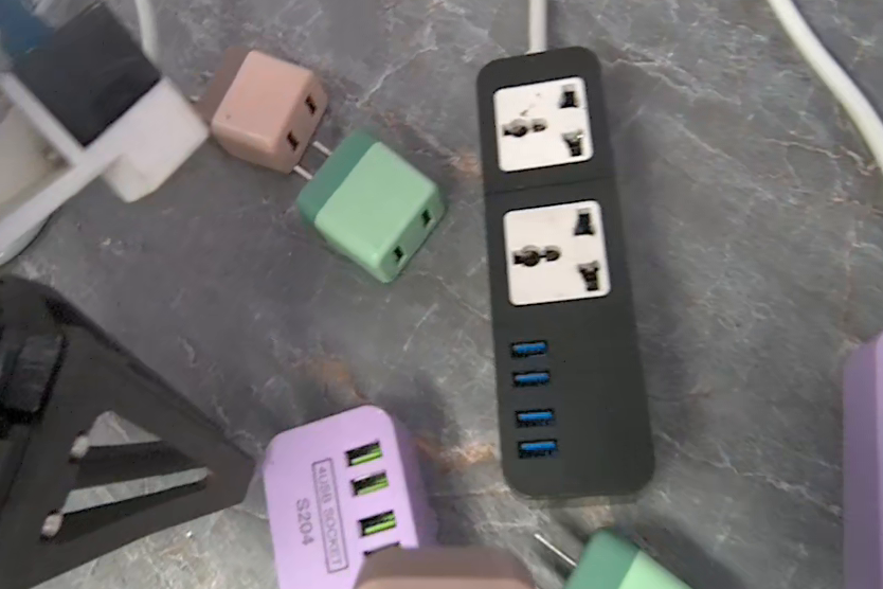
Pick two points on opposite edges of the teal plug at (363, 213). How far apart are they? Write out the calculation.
Physical size ≈ 4.3 cm
Edge pixels: (336, 250), (405, 161)
Size in pixels = √((405 - 336)² + (250 - 161)²) = 113 px
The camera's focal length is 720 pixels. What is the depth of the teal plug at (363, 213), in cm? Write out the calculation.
Depth = focal length × physical size / size in pixels = 720 × 4.3 / 113 = 27.4 cm
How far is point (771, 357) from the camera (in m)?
0.257
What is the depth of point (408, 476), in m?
0.247
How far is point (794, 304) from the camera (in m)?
0.262
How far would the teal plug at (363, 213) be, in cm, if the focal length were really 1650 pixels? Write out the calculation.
Depth = focal length × physical size / size in pixels = 1650 × 4.3 / 113 = 62.8 cm
